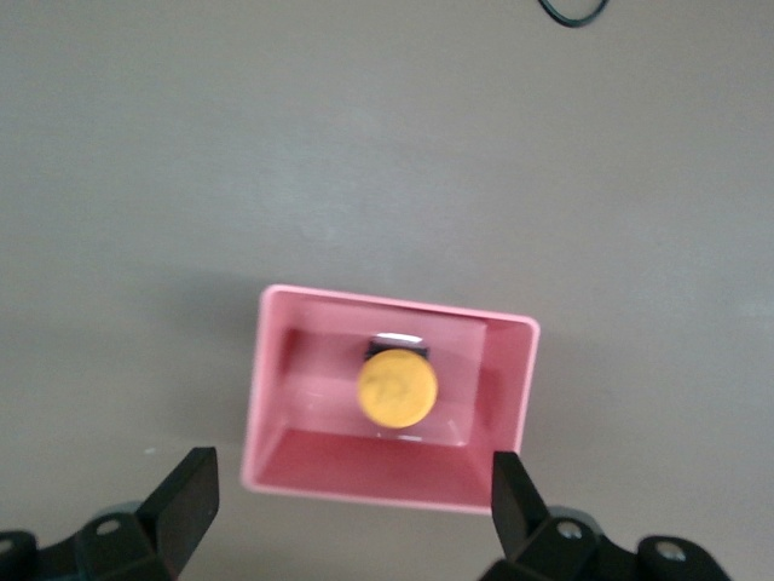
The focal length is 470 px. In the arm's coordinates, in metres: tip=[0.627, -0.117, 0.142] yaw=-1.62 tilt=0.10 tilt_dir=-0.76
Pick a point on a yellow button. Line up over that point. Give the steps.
Yellow button: at (397, 386)
Where the gripper would land: (358, 408)
Error right in the picture ~ 0.019 m
Error up in the picture ~ 0.011 m
Picture right, in the arm's axes = (cos(yaw), sin(yaw)) = (cos(-1.62), sin(-1.62)) = (-0.049, -0.999)
Picture up, in the arm's axes = (-sin(yaw), cos(yaw)) = (0.999, -0.049)
Move = error right * picture right + error up * picture up = 0.019 * (-0.049, -0.999) + 0.011 * (0.999, -0.049) = (0.010, -0.020) m
New position = tip + move = (0.627, -0.117) + (0.010, -0.020) = (0.637, -0.137) m
Distance to move = sqrt(0.010**2 + (-0.020)**2) = 0.022 m
Lined up to begin with (within 0.02 m)? 0.022 >= 0.02, so no
